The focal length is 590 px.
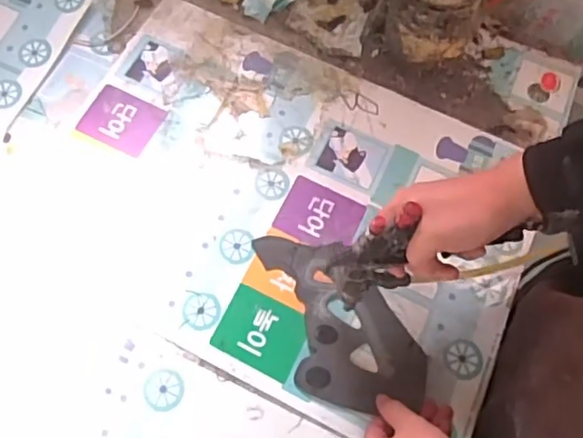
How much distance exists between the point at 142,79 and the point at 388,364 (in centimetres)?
44.1

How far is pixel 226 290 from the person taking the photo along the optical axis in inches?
24.89

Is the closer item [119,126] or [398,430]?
[398,430]

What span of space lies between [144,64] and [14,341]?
14.19 inches

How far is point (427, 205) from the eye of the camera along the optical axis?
47.7 cm

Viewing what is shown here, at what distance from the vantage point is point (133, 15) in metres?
0.758

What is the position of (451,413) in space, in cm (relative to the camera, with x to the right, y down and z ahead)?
(15.3, 18.6, 59.1)

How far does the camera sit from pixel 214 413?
0.585 meters

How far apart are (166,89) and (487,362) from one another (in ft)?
1.563

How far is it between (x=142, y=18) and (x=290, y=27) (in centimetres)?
19.5

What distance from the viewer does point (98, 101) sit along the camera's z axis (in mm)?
706

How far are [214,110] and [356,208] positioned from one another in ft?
0.679

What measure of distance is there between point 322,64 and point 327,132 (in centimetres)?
10.1

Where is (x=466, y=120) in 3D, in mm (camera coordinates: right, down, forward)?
(213, -121, 736)

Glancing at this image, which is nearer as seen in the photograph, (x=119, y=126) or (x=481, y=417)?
(x=481, y=417)

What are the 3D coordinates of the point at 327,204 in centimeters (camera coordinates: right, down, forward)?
(4.0, -1.6, 67.8)

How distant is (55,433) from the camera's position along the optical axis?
56.3 centimetres

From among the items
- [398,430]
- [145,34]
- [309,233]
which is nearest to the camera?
[398,430]

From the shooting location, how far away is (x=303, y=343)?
615 millimetres

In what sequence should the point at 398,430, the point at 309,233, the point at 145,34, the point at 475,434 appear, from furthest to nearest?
the point at 145,34
the point at 309,233
the point at 475,434
the point at 398,430

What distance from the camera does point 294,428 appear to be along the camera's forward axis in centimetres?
58.8

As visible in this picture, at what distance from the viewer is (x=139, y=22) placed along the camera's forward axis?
0.755 meters

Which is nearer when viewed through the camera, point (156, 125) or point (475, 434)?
point (475, 434)
